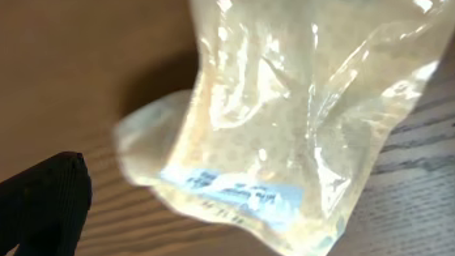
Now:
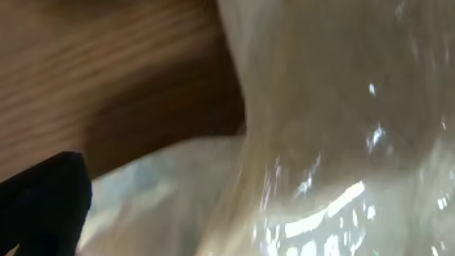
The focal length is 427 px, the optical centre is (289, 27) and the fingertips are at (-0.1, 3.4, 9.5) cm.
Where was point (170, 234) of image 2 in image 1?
[168, 133]
